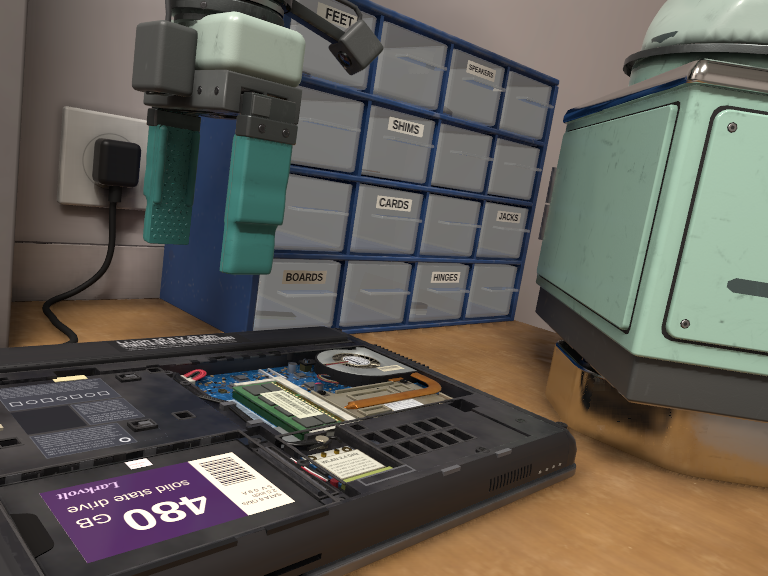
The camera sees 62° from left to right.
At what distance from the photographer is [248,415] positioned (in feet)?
1.132

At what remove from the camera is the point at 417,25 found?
1.944ft

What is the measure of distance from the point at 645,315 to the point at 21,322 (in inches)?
17.87

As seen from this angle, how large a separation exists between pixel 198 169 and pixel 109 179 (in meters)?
0.076

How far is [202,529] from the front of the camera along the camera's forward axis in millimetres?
225

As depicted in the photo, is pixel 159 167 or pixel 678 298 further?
pixel 159 167

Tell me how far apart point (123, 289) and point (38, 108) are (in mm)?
178

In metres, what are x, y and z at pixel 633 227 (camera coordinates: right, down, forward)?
(0.145, -0.035, 0.374)

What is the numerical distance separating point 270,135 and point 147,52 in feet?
0.259

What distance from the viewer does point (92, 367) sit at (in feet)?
1.161

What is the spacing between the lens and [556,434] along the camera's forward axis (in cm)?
36.4

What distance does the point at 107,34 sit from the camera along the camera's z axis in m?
0.564

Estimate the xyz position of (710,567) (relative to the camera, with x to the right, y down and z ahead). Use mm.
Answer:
(153, 131, 301)

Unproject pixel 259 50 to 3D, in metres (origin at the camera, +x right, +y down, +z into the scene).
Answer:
(-0.065, -0.123, 0.334)

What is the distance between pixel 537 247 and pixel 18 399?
37.00 inches

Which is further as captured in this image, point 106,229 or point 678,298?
point 106,229

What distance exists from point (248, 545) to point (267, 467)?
60mm

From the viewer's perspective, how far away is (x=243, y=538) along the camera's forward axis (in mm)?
219

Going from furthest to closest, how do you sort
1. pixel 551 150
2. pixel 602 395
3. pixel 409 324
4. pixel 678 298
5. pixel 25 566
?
pixel 551 150 → pixel 409 324 → pixel 602 395 → pixel 678 298 → pixel 25 566

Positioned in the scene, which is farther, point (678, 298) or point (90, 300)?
point (90, 300)

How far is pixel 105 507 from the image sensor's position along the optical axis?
229mm

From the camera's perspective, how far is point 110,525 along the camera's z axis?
21.9 centimetres

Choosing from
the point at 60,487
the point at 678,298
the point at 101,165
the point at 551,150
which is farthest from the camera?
the point at 551,150
